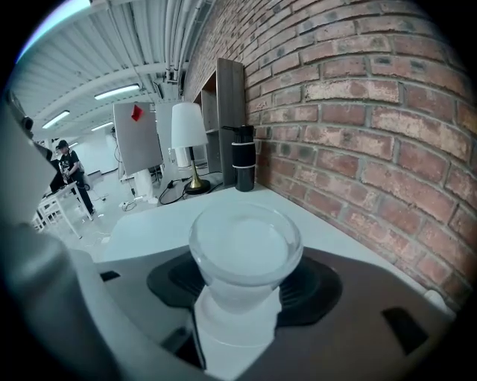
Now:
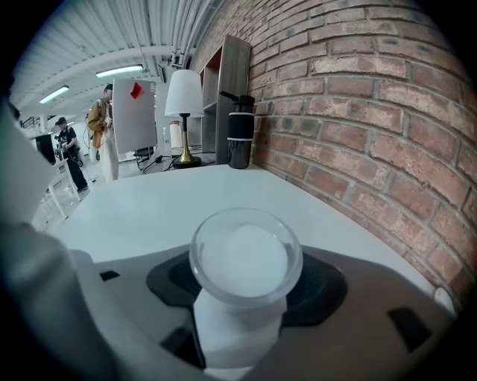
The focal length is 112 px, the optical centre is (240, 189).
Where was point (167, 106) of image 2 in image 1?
[172, 139]
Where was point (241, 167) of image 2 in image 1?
[246, 189]
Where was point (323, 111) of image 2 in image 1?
[317, 140]
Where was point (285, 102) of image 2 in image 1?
[282, 128]
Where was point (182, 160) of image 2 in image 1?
[193, 186]
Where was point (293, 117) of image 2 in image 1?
[290, 144]
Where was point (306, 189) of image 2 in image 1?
[306, 208]
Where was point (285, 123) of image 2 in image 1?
[284, 149]
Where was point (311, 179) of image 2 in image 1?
[309, 200]
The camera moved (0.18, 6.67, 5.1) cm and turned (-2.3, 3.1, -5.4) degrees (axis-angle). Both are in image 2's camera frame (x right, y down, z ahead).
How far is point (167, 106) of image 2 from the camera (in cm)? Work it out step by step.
Same point in image 1: (172, 139)
Lens distortion: too large to triangulate
Estimated depth ≈ 31.7 cm
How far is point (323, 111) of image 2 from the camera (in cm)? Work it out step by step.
Same point in image 1: (317, 140)
Lens distortion: too large to triangulate
Estimated depth ≈ 20.4 cm
